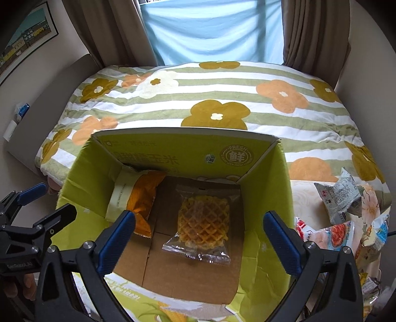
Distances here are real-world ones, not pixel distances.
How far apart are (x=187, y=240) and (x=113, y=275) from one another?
0.537 ft

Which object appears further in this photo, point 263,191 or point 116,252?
point 263,191

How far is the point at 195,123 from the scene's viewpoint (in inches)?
23.18

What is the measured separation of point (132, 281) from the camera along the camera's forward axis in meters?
0.191

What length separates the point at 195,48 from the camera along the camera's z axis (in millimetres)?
979

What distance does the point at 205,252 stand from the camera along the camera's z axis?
0.200m

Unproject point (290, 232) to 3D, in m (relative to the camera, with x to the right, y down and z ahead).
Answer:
(0.055, 0.039, 0.073)

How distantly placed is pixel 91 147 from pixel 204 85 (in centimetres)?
67.8

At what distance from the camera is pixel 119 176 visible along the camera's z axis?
253 millimetres

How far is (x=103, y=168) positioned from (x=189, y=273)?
0.240 m

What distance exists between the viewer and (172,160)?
238 millimetres

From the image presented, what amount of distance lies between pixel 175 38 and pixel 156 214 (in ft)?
4.363

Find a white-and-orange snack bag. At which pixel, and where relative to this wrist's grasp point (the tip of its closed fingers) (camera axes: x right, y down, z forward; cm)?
[138,198], offset (-9.5, 1.1, 9.0)

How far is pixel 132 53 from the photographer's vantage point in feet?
3.120

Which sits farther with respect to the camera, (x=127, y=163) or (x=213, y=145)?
(x=127, y=163)

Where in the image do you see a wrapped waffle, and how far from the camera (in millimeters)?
(203, 223), 208 millimeters

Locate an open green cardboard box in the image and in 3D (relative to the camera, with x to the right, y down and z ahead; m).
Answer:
(267,188), at (0.084, 0.026, 0.171)

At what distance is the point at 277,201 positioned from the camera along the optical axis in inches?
5.74

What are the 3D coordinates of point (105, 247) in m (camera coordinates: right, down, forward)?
(-0.051, 0.044, 0.063)

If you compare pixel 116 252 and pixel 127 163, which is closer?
pixel 116 252
